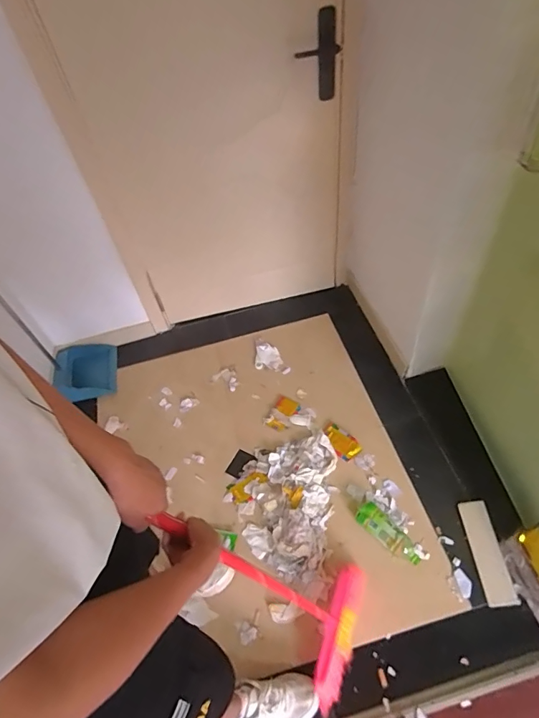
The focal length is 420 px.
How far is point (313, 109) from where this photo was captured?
1300 mm

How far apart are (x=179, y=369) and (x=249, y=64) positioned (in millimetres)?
1051

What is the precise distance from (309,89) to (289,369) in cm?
91.8

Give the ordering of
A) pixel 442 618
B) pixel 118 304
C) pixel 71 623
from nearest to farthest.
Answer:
pixel 71 623 → pixel 442 618 → pixel 118 304

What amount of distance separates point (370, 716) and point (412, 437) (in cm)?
73.8

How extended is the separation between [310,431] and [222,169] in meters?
0.97

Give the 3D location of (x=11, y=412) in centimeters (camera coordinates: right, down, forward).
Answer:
(-20.0, 4.1, 32.7)

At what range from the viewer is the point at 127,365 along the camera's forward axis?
5.533 ft

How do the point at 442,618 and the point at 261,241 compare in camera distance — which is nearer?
the point at 442,618

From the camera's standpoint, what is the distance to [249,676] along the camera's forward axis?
3.378 ft

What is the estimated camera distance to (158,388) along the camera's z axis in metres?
1.62

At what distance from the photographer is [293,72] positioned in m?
1.23

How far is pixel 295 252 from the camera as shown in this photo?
166.5 cm

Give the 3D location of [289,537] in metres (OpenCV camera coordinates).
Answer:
(0.059, 0.512, 1.213)

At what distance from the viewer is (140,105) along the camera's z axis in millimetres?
1404

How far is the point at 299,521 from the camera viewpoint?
4.050ft

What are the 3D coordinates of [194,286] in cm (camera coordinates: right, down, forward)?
(-30.7, -29.5, 173.0)

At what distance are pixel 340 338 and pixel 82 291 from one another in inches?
39.13

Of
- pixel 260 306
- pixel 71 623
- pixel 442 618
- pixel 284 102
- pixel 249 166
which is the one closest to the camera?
pixel 71 623

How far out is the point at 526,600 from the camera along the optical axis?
1079 millimetres

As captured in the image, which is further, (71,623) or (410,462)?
(410,462)

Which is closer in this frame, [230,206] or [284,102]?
[284,102]

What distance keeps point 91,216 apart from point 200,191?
1.317ft
